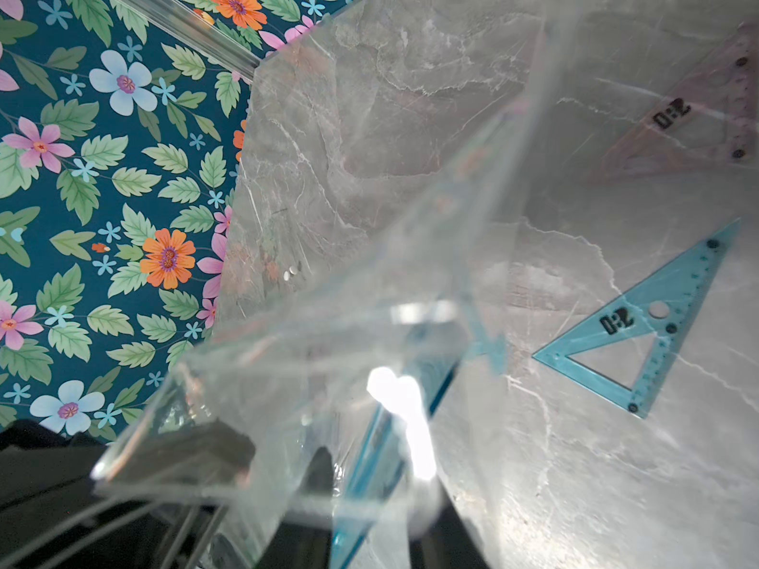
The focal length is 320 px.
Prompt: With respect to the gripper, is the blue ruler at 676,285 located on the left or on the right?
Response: right

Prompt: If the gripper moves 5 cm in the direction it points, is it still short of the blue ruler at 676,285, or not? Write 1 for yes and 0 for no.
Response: 1

